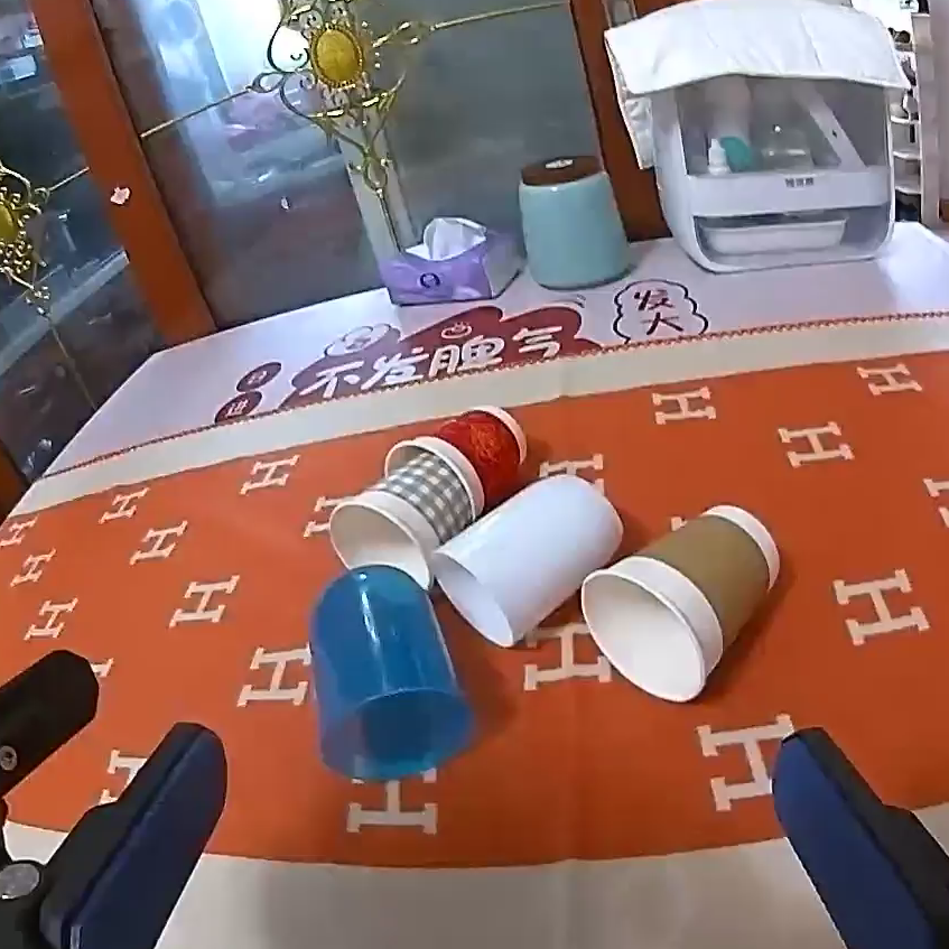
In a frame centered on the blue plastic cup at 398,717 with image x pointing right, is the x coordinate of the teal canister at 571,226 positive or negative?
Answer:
positive
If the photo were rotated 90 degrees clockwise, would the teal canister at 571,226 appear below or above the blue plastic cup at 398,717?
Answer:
below
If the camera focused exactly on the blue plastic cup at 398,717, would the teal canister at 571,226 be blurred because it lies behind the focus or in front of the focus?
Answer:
behind the focus
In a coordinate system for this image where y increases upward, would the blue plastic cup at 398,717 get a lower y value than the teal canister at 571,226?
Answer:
yes
